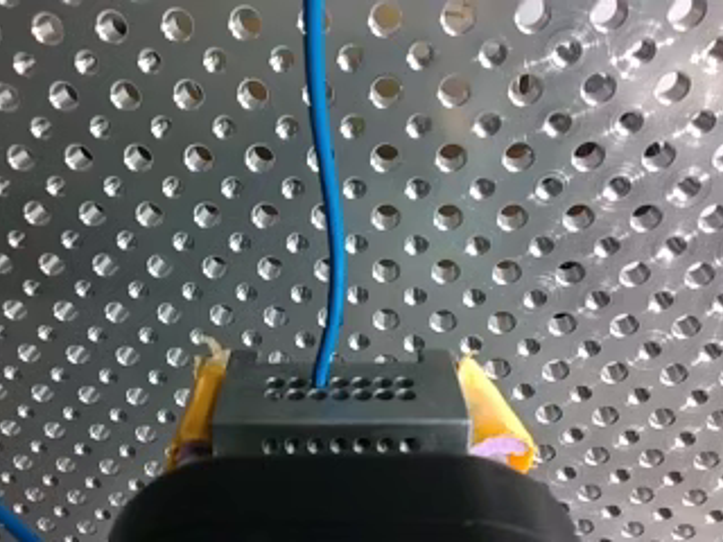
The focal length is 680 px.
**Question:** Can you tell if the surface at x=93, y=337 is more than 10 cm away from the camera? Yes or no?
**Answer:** yes

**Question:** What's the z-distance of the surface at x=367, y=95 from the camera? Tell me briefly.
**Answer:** Around 20.5 cm.

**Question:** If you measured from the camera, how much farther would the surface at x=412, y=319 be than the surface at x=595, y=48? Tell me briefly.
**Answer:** It's 4.8 cm farther away.

